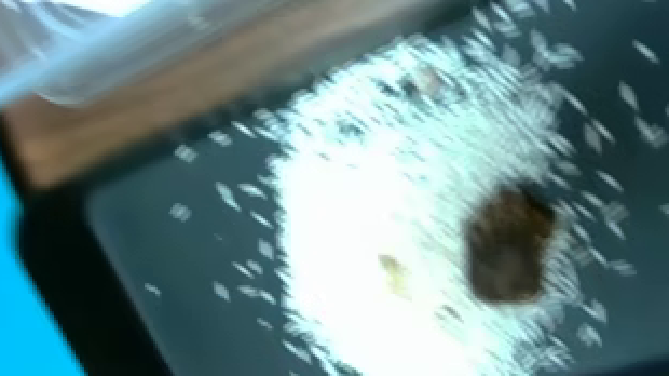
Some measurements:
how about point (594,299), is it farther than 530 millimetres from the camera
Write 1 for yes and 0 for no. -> 0
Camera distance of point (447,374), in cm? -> Somewhere near 29 centimetres.
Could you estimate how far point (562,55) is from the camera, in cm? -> The depth is 25 centimetres.
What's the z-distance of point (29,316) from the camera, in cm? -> About 34 centimetres from the camera.
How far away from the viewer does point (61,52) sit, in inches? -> Depth: 11 inches.
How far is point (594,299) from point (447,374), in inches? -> I get 3 inches.
